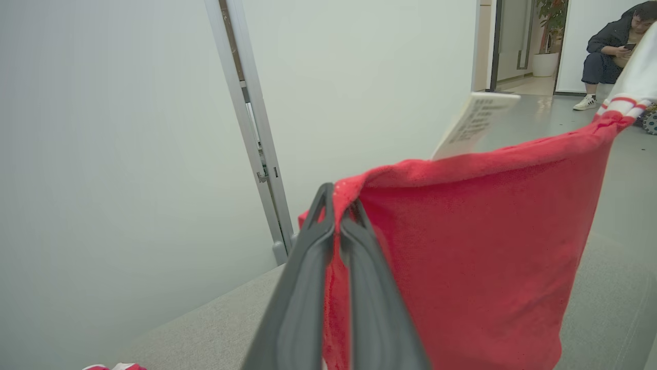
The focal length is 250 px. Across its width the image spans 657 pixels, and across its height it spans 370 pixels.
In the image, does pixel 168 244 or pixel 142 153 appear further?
pixel 168 244

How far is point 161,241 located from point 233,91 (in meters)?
0.453

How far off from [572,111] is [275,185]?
3373mm

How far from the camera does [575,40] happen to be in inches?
109.07

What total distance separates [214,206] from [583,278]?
85.5cm

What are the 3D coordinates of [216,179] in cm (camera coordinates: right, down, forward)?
(-31.3, 0.9, 70.1)

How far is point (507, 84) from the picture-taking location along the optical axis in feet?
12.829

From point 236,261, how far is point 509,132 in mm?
2619

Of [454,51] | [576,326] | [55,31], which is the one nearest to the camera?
[576,326]

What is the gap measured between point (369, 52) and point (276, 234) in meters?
0.685

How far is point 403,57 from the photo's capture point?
0.897m

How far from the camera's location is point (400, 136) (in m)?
1.001

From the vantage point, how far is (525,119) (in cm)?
259.2

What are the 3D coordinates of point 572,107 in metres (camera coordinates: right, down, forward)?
(2.735, -0.767, 2.675)

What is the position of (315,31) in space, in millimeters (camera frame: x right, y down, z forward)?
(-35, -422, 720)

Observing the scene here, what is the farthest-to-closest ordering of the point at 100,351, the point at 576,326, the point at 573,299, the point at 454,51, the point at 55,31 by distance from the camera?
the point at 454,51
the point at 100,351
the point at 55,31
the point at 573,299
the point at 576,326

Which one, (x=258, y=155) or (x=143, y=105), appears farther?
(x=258, y=155)

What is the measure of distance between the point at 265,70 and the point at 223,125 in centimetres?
18.8

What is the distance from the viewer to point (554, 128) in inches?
88.14

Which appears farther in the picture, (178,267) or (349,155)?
(349,155)

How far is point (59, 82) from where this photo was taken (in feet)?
1.600

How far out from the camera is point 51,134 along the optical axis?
1.650ft

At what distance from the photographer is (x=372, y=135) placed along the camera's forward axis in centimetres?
93.2
